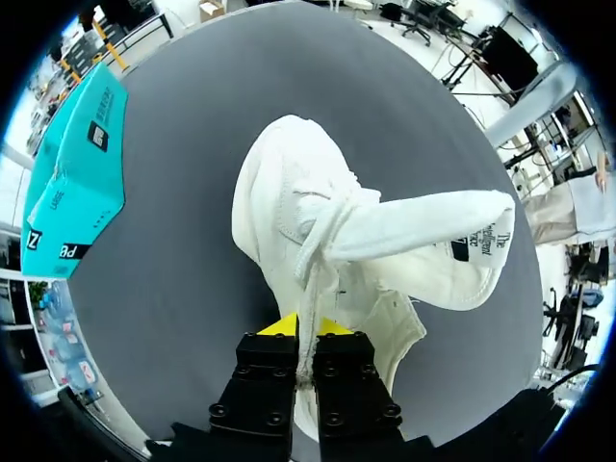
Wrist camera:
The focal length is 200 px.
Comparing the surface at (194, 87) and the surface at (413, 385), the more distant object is the surface at (194, 87).
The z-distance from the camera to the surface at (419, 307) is 0.219 meters.
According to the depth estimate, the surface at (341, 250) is 0.090 meters from the camera.
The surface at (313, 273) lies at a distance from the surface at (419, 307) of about 0.201 meters.
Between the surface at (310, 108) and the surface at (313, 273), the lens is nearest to the surface at (313, 273).
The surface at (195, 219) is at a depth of 0.228 meters.
